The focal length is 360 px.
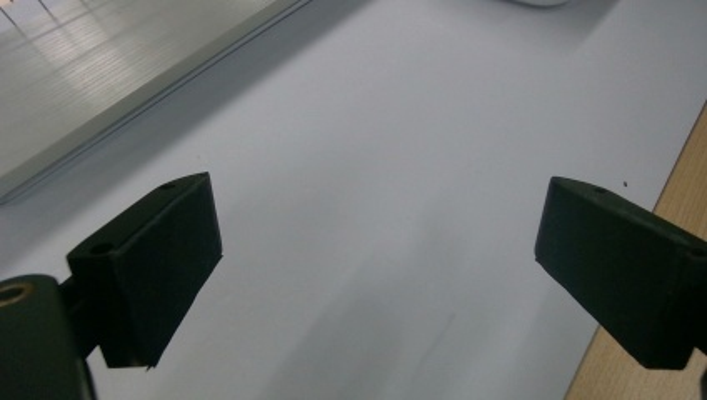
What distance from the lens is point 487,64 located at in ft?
0.74

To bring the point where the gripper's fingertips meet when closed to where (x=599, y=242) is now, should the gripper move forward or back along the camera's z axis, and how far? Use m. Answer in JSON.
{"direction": "back", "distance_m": 0.034}

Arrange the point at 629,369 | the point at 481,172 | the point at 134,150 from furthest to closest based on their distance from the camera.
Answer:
the point at 134,150
the point at 481,172
the point at 629,369

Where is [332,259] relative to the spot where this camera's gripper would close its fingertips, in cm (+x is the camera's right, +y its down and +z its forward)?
(-1.9, 2.4, 4.9)

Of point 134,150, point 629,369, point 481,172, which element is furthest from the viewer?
point 134,150

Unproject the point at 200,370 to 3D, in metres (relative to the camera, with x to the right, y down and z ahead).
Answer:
(-0.059, 0.066, 0.139)

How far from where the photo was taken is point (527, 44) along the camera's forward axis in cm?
23.4

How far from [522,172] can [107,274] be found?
6.85 inches

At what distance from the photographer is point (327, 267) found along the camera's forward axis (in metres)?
0.16

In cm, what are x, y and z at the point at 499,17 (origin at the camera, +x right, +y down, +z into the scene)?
(10.2, -12.9, 25.3)

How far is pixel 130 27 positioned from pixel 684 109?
0.35m

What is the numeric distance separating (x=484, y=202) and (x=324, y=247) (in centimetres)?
7.8

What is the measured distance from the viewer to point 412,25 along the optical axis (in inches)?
10.04

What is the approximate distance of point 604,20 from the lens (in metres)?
0.24

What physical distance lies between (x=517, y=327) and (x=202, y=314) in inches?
5.00

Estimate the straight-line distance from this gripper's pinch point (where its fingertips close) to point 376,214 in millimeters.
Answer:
61

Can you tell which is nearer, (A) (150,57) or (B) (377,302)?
(B) (377,302)

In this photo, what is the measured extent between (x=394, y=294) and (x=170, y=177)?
0.13m

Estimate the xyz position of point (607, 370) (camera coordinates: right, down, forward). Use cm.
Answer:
(9.7, 6.5, 13.7)

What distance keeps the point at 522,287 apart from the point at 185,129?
198mm

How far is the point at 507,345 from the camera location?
0.444ft

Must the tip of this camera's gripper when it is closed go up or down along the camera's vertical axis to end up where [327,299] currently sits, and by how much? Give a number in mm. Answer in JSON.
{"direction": "down", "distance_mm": 39}

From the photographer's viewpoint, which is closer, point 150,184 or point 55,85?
point 150,184

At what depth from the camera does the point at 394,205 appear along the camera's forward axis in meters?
0.17

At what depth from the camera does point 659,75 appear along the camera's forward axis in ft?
0.69

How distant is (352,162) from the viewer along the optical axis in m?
0.19

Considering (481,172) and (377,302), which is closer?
(377,302)
